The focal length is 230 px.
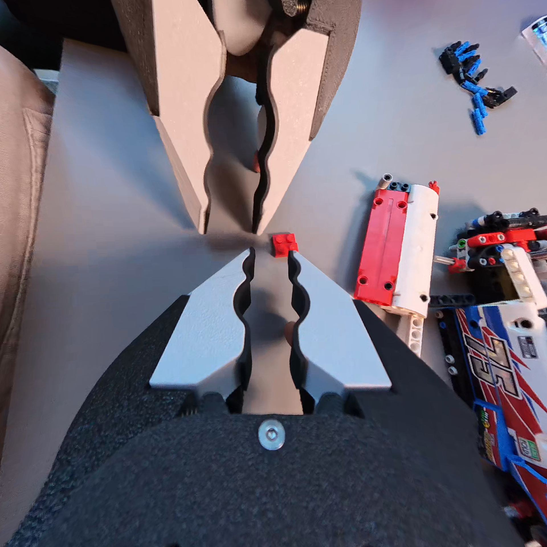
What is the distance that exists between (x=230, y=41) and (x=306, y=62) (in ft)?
0.138

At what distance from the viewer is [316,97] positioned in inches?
4.43

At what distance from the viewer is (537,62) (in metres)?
0.241

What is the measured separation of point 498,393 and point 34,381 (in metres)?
0.277

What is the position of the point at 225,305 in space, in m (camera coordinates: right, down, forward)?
(-0.019, 0.012, 0.090)

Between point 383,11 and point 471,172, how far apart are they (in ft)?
0.588

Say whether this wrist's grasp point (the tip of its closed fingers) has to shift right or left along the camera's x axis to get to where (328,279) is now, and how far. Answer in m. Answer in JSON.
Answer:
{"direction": "right", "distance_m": 0.025}

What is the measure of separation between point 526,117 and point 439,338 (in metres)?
0.241

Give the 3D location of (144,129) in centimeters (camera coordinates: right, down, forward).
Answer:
(-9.3, -10.5, 16.6)

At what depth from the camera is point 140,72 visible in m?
0.090

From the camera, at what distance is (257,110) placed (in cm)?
18.3

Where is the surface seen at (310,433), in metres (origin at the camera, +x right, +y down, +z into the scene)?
(0.008, 0.035, 0.049)

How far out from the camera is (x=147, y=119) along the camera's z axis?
0.168 meters

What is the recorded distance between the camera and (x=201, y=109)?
0.336ft

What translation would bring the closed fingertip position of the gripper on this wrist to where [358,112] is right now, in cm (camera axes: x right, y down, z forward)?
(7.3, -12.3, 4.4)

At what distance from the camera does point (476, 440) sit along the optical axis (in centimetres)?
15.1

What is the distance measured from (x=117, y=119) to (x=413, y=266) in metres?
0.231

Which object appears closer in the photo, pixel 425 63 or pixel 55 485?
pixel 55 485

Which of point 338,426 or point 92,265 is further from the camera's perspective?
point 92,265

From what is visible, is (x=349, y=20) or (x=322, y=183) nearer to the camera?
(x=349, y=20)

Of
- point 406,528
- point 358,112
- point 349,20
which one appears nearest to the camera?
point 406,528

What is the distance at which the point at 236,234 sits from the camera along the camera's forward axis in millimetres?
163

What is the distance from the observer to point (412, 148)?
198 mm

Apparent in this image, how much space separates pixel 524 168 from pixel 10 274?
15.79 inches

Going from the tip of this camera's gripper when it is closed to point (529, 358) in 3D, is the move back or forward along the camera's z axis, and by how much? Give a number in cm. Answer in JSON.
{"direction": "back", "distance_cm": 2.2}

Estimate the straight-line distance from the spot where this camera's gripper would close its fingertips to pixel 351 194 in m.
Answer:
0.084

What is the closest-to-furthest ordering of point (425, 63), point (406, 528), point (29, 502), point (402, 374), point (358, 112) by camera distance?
point (406, 528) → point (402, 374) → point (29, 502) → point (358, 112) → point (425, 63)
